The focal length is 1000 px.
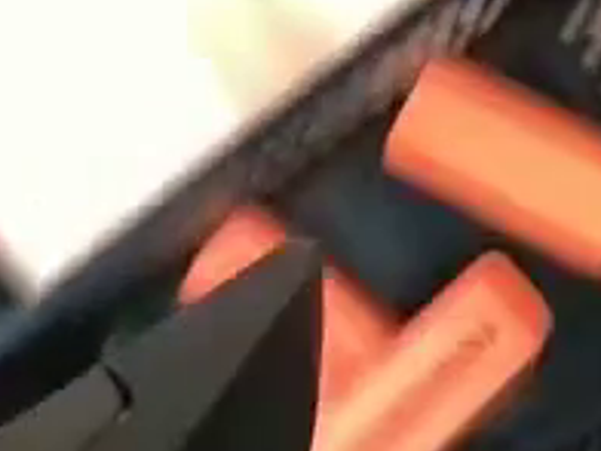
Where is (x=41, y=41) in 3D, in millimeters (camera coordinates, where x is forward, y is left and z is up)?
(235, 59, 43)

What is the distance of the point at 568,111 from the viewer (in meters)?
0.19

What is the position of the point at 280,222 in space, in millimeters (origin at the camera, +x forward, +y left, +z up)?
(215, 4, 1)

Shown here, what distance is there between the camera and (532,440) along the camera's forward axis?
217 millimetres

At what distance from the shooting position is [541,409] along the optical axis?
21.7 centimetres

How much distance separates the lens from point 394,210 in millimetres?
213

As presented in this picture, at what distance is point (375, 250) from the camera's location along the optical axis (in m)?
0.21

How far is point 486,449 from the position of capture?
0.720 ft

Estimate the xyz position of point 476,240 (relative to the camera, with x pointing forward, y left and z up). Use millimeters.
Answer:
(210, -38, -3)

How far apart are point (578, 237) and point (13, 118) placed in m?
0.14

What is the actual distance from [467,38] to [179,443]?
14.2 centimetres

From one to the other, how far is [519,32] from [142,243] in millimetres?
82

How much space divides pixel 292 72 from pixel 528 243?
0.07 m

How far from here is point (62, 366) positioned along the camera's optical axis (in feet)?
0.66

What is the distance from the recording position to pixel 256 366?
8.0 centimetres

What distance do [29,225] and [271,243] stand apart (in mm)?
72

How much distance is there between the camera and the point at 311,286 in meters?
0.10

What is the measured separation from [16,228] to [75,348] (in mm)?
62
